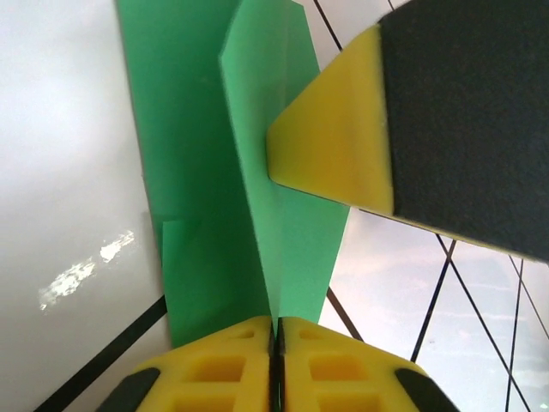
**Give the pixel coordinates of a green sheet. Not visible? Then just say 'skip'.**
(193, 129)

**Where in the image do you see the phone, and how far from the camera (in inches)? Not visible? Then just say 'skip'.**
skip

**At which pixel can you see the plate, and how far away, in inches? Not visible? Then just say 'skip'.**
skip

